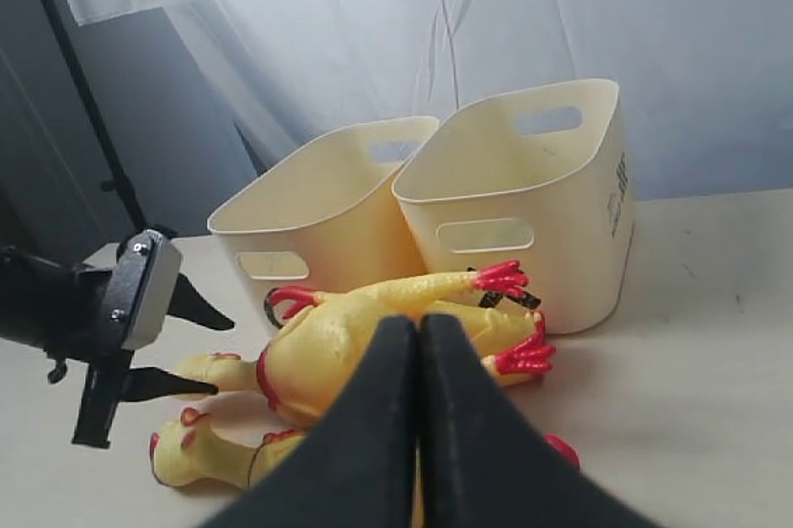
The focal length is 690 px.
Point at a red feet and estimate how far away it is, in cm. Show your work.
Pixel: (502, 279)
Edges: (477, 278), (527, 278)
Span in the image = 527 − 477 = 50 px
Real span ≈ 3.4 cm
Distance = focal length × real span ÷ span in the image = 690 × 3.4 ÷ 50 = 46.9 cm
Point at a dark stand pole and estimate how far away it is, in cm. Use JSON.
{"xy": [119, 182], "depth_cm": 121.0}
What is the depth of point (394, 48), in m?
0.93
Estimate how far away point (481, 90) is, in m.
0.90
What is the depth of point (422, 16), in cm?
89.2
